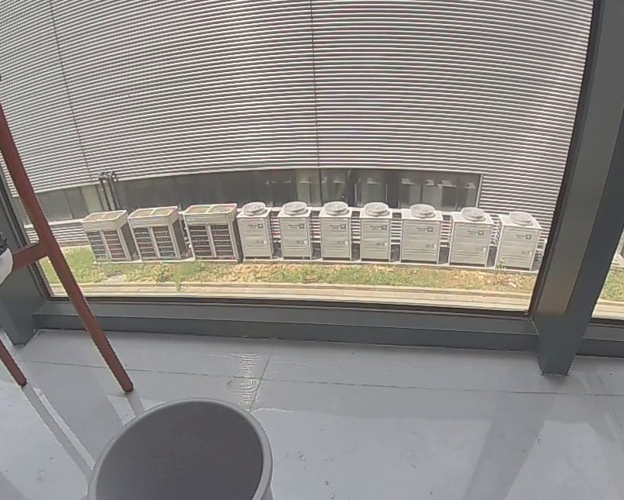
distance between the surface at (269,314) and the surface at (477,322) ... 19.3 inches
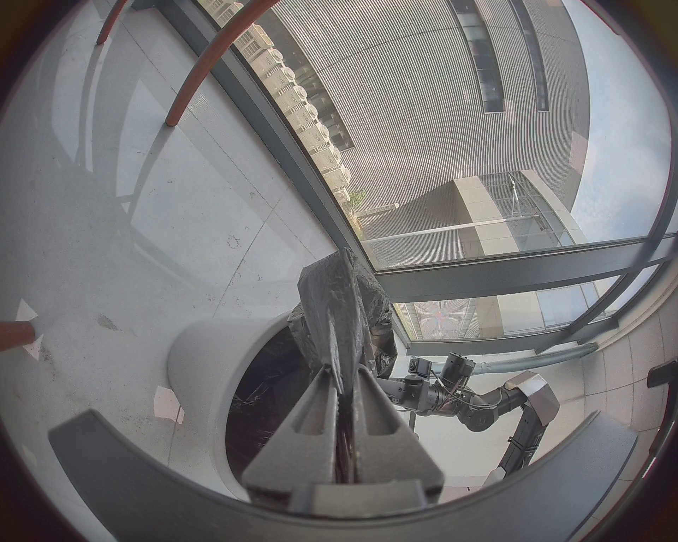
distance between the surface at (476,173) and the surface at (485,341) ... 73.7 inches
